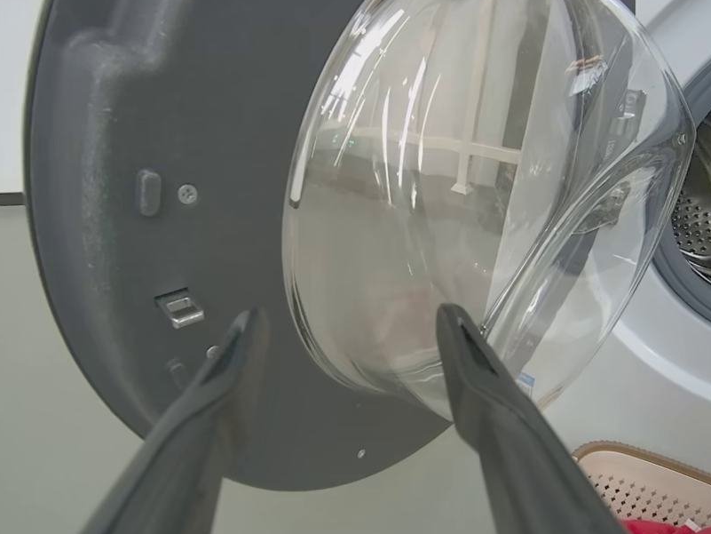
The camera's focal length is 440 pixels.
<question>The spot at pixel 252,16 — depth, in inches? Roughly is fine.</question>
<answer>6</answer>
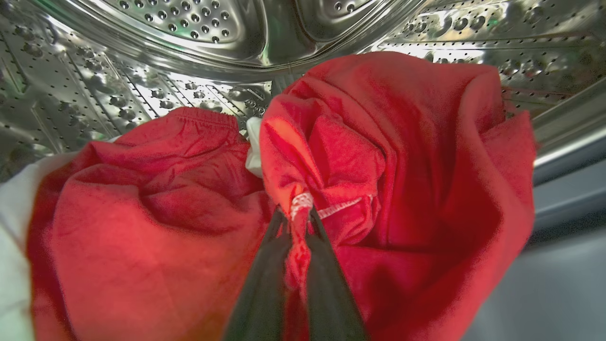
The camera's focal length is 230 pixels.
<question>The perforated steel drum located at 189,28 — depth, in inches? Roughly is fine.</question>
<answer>10</answer>
